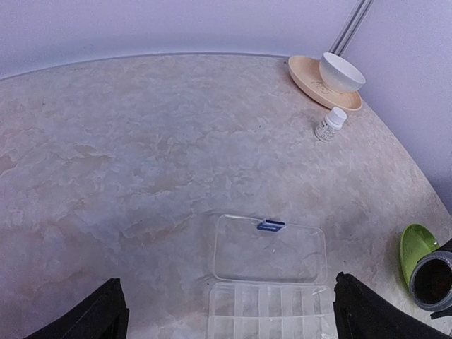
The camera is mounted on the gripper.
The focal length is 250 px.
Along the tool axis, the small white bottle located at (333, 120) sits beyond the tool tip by 31cm.
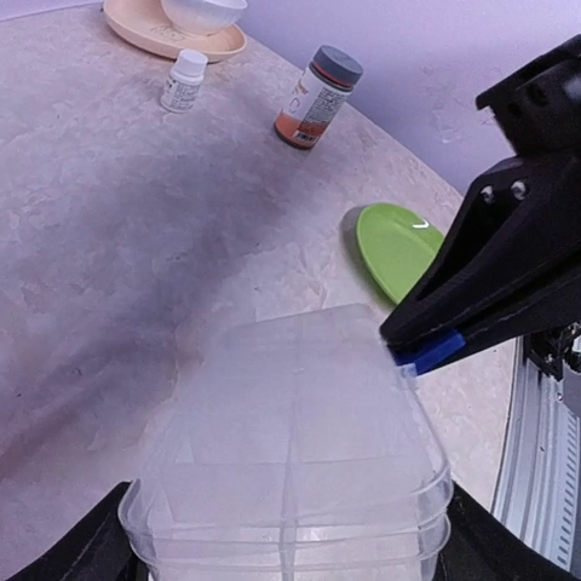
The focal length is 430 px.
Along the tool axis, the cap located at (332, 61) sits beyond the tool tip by 37cm.
